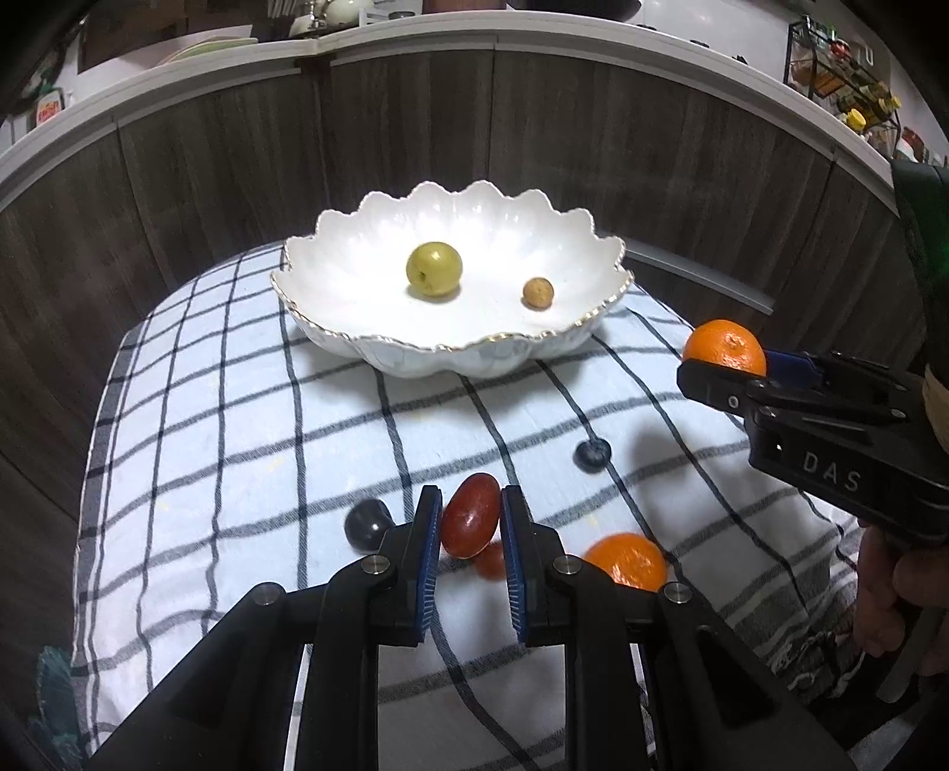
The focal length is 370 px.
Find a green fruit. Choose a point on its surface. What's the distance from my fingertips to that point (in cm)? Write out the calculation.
Where the fingertips would meet: pixel (469, 497), depth ≈ 13.1 cm
Green fruit: pixel (433, 268), depth ≈ 28.0 cm
Forward = object depth - fingertip depth = 28.0 - 13.1 = 14.9 cm
Right of the fingertips ≈ -3.0 cm
Down from the fingertips ≈ -14.3 cm
Straight-line distance = √(forward² + right² + down²) = √(14.9² + (-3.0)² + (-14.3)²) = 20.9 cm
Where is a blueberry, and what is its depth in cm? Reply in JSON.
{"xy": [367, 523], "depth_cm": 16.3}
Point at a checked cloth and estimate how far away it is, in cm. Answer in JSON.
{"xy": [238, 440], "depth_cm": 21.2}
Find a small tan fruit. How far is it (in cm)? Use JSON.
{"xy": [538, 290], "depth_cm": 28.5}
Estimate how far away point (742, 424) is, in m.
0.221
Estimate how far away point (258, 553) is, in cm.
16.4
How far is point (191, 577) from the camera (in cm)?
14.5
